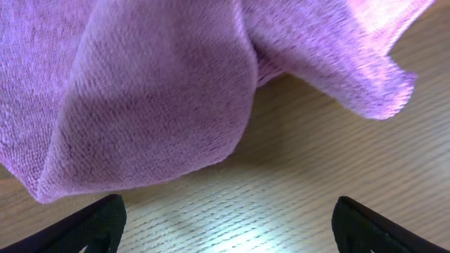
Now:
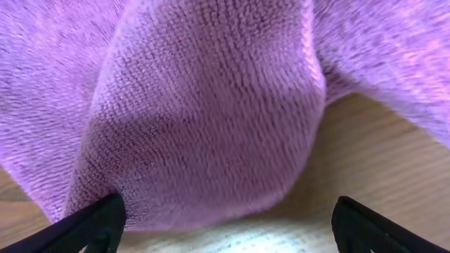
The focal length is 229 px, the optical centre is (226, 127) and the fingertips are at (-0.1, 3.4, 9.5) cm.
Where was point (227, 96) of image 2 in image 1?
[182, 70]
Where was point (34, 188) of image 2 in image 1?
[15, 162]
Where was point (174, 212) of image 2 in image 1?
[146, 177]
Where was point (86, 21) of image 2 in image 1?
[57, 17]
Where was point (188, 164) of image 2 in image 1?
[154, 136]
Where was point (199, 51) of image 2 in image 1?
[158, 35]
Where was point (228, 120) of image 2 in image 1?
[185, 90]
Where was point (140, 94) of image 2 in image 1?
[108, 72]
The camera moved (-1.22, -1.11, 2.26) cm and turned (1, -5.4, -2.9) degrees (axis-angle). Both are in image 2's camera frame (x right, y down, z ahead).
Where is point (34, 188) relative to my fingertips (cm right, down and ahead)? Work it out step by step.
Match in image 1: (15, 162)
Lens distortion: small
Without the rotation = (15, 162) rotated by (-1, 5.4, 2.9) degrees = (50, 154)
Parallax in y = 154 - 188 = -34 px
Pixels from centre = 154 - 127 = 27 px
Depth = (focal length · move down - pixels from centre · move ahead) / parallax = (229 · (-1.11) - 27 · 2.26) / (-34) = (-254.19 - 61.02) / (-34) = -315.21 / (-34) = 9.3 cm
Right of the camera = (x - centre x) · depth / focal length = (34 - 226) · 9.3 / 229 = -7.8 cm
Down from the camera = (y - centre y) · depth / focal length = (188 - 127) · 9.3 / 229 = 2.5 cm
From the fingertips = (right, down, depth) - fingertips = (-7.8, 2.5, 9.3) - (-0.1, 3.4, 9.5) = (-7.7, -0.9, -0.2) cm
Between the fingers? no
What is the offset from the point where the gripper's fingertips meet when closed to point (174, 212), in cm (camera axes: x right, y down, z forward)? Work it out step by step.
Match in image 1: (146, 177)
Lens distortion: small
Without the rotation = (146, 177) rotated by (-1, 5.4, 2.9) degrees = (167, 176)
Parallax in y = 176 - 212 = -36 px
Pixels from centre = 176 - 127 = 49 px
Depth = (focal length · move down - pixels from centre · move ahead) / parallax = (229 · (-1.11) - 49 · 2.26) / (-36) = (-254.19 - 110.74) / (-36) = -364.93 / (-36) = 10.1 cm
Right of the camera = (x - centre x) · depth / focal length = (174 - 226) · 10.1 / 229 = -2.3 cm
Down from the camera = (y - centre y) · depth / focal length = (212 - 127) · 10.1 / 229 = 3.7 cm
From the fingertips = (right, down, depth) - fingertips = (-2.3, 3.7, 10.1) - (-0.1, 3.4, 9.5) = (-2.2, 0.3, 0.6) cm
Between the fingers? maybe
